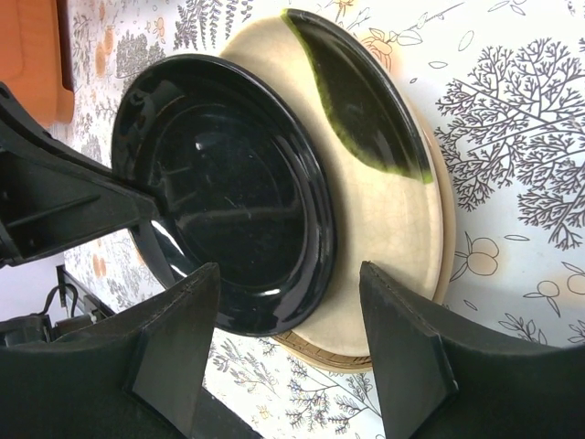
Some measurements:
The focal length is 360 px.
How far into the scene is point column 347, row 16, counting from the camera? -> About 0.168m.
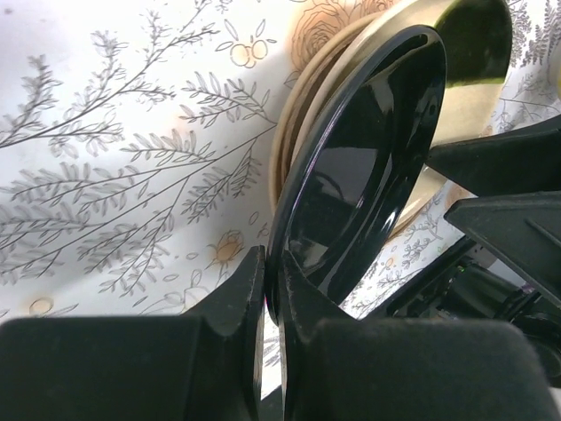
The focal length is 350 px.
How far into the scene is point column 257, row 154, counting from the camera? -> About 0.181m.
